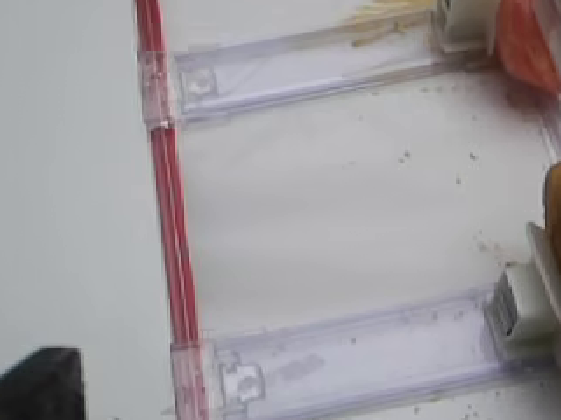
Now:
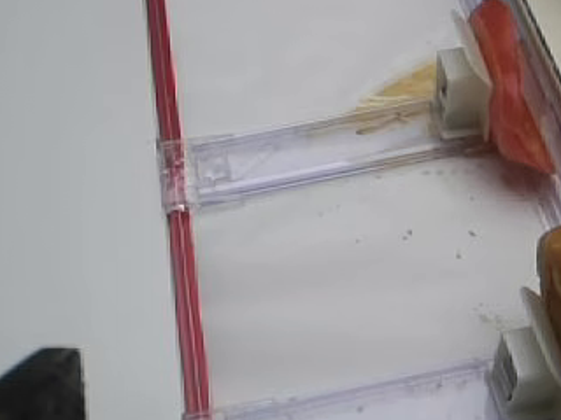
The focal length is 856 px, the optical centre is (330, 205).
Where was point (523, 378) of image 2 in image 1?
[524, 316]
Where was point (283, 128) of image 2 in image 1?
[273, 38]
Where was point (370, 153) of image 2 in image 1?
[367, 67]
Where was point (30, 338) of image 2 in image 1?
[9, 262]
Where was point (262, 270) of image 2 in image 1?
[251, 193]
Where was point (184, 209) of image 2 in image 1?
[168, 126]
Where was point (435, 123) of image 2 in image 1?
[436, 34]
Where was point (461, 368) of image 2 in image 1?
[458, 298]
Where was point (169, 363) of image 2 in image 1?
[155, 290]
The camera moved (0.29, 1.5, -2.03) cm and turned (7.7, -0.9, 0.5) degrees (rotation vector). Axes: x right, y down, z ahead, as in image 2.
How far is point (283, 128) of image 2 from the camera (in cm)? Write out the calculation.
Match in image 1: (273, 38)
Lens distortion: small
Corrected for the turn = (273, 38) rotated by (-7.7, 0.9, -0.5) degrees = (286, 156)
Parallax in y = 156 - 128 = 28 px
Pixels from centre = 156 - 205 = -49 px
Depth = (focal length * move down - pixels from centre * move ahead) / parallax = (856 * 1.5 - (-49) * (-2.03)) / 28 = (1284 - 99.47) / 28 = 1184.53 / 28 = 42.3 cm
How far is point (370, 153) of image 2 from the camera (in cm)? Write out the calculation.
Match in image 1: (367, 67)
Lens distortion: small
Corrected for the turn = (367, 67) rotated by (-7.7, 0.9, -0.5) degrees = (379, 183)
Parallax in y = 183 - 153 = 30 px
Pixels from centre = 183 - 205 = -22 px
Depth = (focal length * move down - pixels from centre * move ahead) / parallax = (856 * 1.5 - (-22) * (-2.03)) / 30 = (1284 - 44.66) / 30 = 1239.34 / 30 = 41.3 cm
